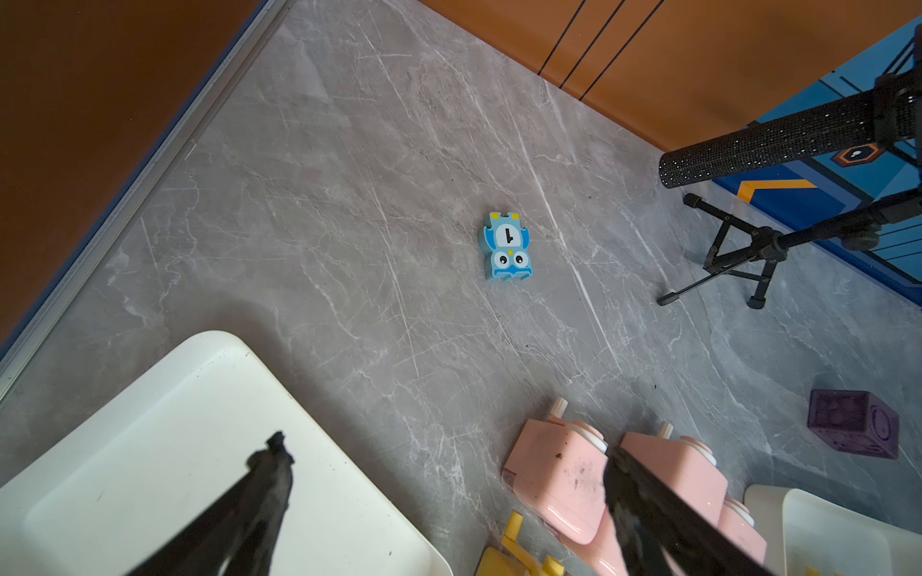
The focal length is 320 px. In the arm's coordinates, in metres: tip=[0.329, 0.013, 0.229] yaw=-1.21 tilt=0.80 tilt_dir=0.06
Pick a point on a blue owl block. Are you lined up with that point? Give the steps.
Blue owl block: at (504, 238)
Spot straight below the gripper: (383, 410)
Gap right in the picture: about 0.117 m
Gap up in the picture: about 0.162 m
Picture right, in the arm's axes = (cos(yaw), sin(yaw)) = (cos(-1.21), sin(-1.21)) = (0.353, -0.936)
Picture up, in the arm's axes = (-sin(yaw), cos(yaw)) = (0.936, 0.353)
Move = gap right * picture right + gap up * picture up = 0.117 * (0.353, -0.936) + 0.162 * (0.936, 0.353) = (0.193, -0.052) m
Goal = tip + move = (0.329, 0.013) + (0.193, -0.052) = (0.522, -0.039) m
Distance to move = sqrt(0.193^2 + (-0.052)^2) = 0.200 m
Lined up (within 0.02 m)? 0.200 >= 0.02, so no
